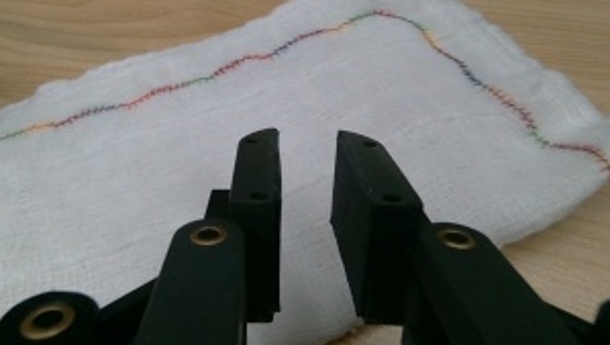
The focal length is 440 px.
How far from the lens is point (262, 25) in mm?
207

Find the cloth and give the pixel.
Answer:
[145,174]

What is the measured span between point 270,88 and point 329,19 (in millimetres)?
50

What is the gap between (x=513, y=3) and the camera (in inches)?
8.48

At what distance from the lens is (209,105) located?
0.584 ft

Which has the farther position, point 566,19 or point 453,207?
point 566,19

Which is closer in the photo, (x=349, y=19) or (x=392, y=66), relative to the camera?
(x=392, y=66)

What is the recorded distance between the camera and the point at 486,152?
6.04 inches

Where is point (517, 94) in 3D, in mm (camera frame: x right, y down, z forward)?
(79, -29, 171)

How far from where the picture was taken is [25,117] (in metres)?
0.180

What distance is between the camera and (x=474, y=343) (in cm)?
5.7

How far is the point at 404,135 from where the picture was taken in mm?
161

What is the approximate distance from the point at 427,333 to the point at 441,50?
145mm

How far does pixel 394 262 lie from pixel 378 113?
0.323 feet

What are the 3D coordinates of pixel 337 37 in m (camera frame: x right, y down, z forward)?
(0.014, -0.060, 0.197)

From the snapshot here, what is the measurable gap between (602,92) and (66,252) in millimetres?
204

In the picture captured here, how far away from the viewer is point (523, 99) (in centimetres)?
17.0
